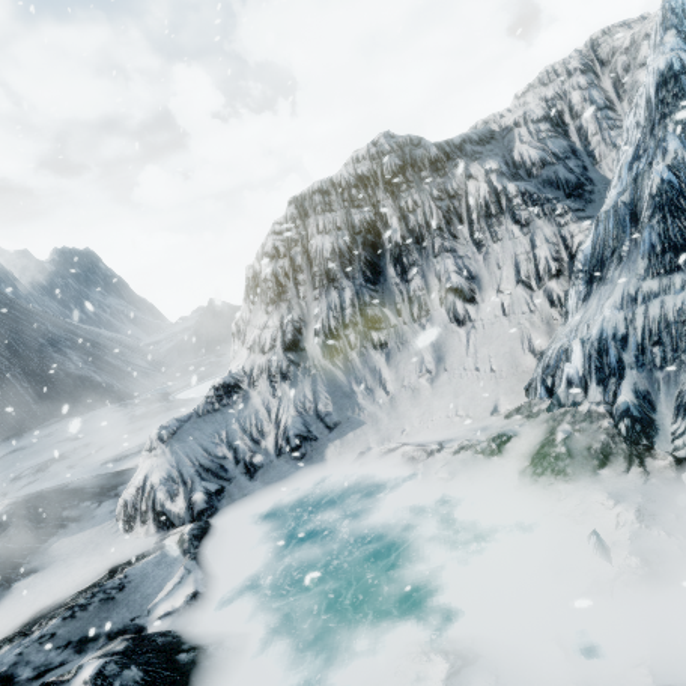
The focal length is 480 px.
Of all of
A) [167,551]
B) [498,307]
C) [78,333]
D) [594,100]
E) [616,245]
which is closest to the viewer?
[167,551]

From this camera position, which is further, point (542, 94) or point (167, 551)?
point (542, 94)

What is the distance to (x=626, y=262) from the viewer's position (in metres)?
6.42

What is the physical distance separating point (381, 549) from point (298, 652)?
138 centimetres

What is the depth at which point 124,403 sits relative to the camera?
2133 centimetres

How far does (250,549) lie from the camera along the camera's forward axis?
5.83m

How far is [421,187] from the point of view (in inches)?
418

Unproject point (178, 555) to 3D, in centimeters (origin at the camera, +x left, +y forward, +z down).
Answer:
(206, 599, 270)

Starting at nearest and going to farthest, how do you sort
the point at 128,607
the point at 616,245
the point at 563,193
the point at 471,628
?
the point at 471,628, the point at 128,607, the point at 616,245, the point at 563,193

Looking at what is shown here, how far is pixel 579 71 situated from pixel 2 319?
28816 millimetres

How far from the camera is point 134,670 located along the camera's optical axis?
366 centimetres

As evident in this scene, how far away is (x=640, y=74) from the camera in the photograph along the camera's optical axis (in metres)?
10.4

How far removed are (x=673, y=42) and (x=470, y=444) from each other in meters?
7.13

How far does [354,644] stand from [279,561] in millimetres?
1832

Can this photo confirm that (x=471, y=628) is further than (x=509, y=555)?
No

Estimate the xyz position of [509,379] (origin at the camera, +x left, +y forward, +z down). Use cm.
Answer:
(-263, 739, 60)

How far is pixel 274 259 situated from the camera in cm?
1081

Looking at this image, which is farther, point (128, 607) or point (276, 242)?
point (276, 242)

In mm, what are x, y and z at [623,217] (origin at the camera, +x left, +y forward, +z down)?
(-4021, 6822, -1773)

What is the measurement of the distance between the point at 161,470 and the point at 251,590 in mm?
3360

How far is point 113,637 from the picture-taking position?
180 inches

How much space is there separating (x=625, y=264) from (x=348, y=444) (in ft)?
15.7

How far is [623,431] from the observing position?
4.62 metres
